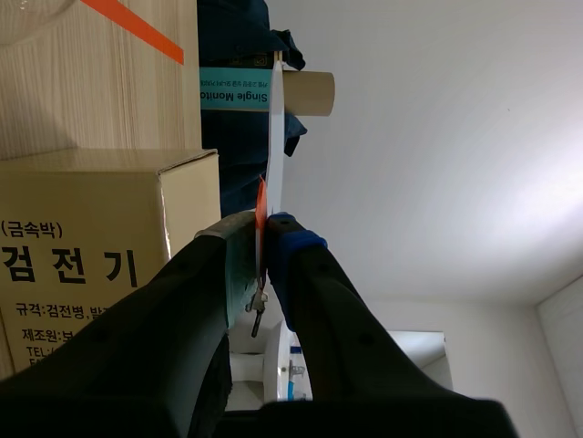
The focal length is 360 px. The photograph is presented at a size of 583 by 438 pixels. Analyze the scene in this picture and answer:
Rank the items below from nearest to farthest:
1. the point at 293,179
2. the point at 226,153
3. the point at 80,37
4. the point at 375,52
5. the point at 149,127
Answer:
1. the point at 80,37
2. the point at 149,127
3. the point at 226,153
4. the point at 375,52
5. the point at 293,179

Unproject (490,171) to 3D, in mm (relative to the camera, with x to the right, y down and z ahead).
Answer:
(759, -179, 1392)

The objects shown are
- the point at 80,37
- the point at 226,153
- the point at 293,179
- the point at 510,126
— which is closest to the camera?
the point at 80,37

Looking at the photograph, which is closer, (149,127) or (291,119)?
(149,127)

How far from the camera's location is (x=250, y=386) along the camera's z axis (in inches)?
97.37

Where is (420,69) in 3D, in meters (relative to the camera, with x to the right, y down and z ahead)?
(0.366, -0.437, 1.054)

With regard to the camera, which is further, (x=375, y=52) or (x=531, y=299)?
(x=531, y=299)

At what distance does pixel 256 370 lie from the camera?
7.919 feet

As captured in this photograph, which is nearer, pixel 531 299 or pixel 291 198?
pixel 291 198

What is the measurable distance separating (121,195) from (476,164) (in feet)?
4.731

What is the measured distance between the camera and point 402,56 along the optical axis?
102.2 centimetres

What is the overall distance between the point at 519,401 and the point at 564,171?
176.1cm

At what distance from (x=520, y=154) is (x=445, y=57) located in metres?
0.541

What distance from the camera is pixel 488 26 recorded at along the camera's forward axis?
0.939 metres

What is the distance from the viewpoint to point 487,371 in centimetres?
243.2

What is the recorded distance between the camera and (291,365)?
261.3 centimetres

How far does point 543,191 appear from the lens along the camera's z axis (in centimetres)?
146.2

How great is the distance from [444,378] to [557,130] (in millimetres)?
1999

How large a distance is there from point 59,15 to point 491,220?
1.798 metres

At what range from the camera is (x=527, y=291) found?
91.60 inches

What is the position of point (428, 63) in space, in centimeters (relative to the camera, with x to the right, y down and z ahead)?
(38.4, -44.8, 103.6)

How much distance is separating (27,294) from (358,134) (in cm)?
121.0

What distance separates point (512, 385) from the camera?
7.790ft
